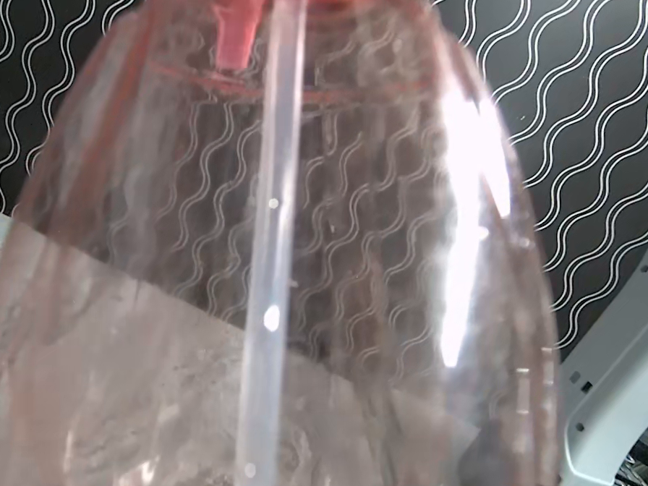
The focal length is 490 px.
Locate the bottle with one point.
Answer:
(113, 364)

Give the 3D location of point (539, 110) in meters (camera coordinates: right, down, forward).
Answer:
(0.248, -0.149, 0.644)

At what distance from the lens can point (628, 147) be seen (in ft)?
2.23

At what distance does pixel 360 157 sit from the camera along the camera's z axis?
0.372ft

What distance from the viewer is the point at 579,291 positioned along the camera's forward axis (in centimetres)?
73.7

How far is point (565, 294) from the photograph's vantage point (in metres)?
0.73

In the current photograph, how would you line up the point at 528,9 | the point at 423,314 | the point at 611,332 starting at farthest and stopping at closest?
1. the point at 528,9
2. the point at 611,332
3. the point at 423,314

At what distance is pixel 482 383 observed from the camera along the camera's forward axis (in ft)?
0.38

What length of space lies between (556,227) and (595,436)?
354 millimetres

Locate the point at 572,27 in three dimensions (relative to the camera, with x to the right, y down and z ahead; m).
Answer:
(0.274, -0.232, 0.623)

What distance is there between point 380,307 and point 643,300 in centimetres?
35.2

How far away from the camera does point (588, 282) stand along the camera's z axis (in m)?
0.73

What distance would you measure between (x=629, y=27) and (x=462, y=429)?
2.166ft

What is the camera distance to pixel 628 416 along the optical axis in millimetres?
391

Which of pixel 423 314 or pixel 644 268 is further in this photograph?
pixel 644 268

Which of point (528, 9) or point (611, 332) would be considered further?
point (528, 9)

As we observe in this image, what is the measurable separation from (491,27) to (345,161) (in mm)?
570

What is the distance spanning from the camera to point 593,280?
0.73 m
